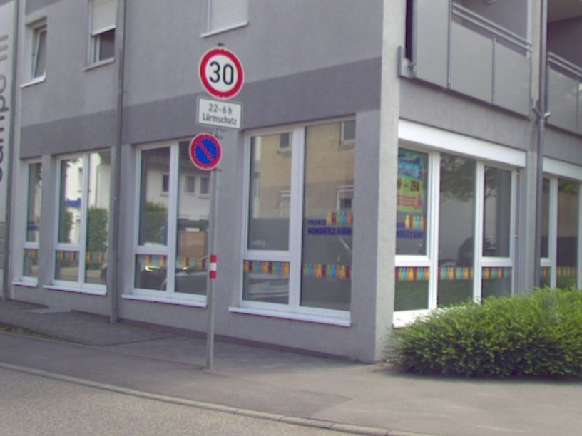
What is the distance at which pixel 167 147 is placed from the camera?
12.0 meters

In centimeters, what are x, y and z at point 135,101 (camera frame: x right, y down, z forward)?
(-269, -198, 1248)

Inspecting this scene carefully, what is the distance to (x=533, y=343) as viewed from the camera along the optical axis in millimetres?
7707

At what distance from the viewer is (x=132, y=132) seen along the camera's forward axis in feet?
41.1

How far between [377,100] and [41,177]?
28.3ft

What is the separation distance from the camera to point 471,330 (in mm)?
8073

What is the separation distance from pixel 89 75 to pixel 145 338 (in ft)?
17.7

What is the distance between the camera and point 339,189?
12.3 meters

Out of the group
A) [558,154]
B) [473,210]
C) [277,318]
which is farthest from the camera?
[558,154]

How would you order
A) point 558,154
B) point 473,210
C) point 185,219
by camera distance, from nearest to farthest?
1. point 473,210
2. point 185,219
3. point 558,154

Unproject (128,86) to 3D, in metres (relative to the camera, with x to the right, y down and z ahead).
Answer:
(-2.86, -2.26, 12.69)

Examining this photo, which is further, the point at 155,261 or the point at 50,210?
the point at 50,210

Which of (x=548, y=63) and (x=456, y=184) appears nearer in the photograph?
(x=548, y=63)

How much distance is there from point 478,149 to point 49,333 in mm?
7247

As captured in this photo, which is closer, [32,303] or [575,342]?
[575,342]

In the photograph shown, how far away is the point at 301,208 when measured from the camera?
978 centimetres

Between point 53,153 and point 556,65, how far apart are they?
974 cm

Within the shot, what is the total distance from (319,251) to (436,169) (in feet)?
6.57

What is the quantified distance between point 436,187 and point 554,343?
9.75ft

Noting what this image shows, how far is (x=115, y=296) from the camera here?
12.6 m

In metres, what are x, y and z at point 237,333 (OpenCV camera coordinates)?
(-0.77, 1.64, 10.34)

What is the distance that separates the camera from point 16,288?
15.4m

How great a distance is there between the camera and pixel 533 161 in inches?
461
